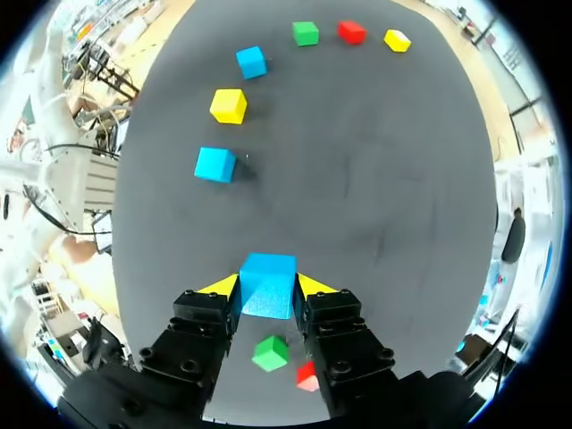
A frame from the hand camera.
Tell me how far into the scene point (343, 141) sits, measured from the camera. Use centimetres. Its depth is about 19.1 centimetres.
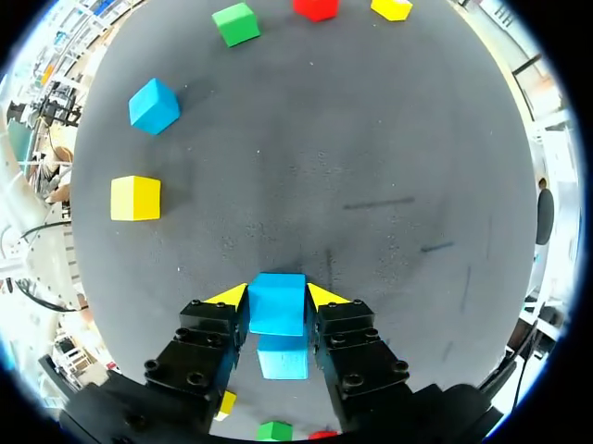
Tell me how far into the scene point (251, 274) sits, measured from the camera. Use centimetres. Its depth is about 12.5 centimetres.
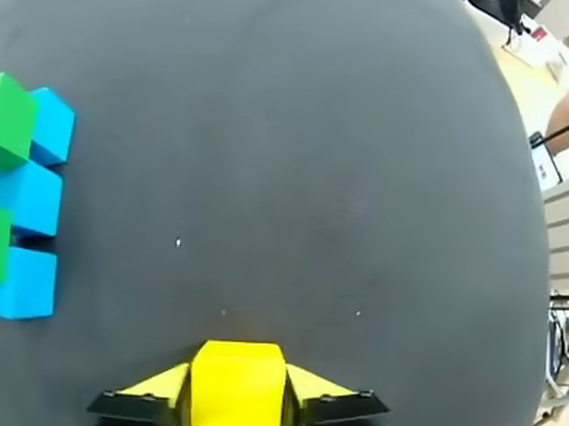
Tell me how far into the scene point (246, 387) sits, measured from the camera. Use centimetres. Its depth is about 8.3 centimetres.
